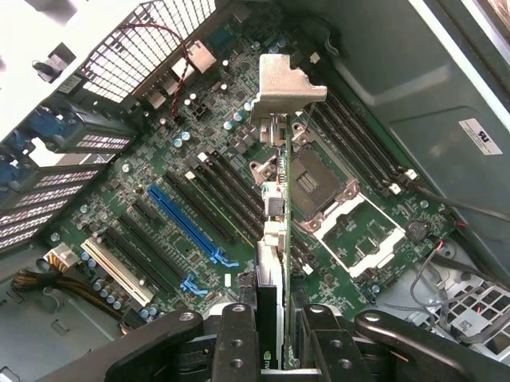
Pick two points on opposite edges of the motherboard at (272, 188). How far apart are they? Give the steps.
Real size ≈ 30.5 cm
Opposite edges: (143, 318), (359, 102)
Size in pixels = √((359 − 143)² + (318 − 102)²) = 305 px
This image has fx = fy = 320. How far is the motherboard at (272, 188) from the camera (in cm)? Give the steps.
Depth = focal length × real size / size in pixels = 320 × 30.5 / 305 = 32.0 cm
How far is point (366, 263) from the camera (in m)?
0.274
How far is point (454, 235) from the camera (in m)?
0.335
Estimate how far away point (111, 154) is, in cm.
28.3
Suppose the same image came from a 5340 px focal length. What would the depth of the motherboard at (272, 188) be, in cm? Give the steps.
Depth = focal length × real size / size in pixels = 5340 × 30.5 / 305 = 534.0 cm
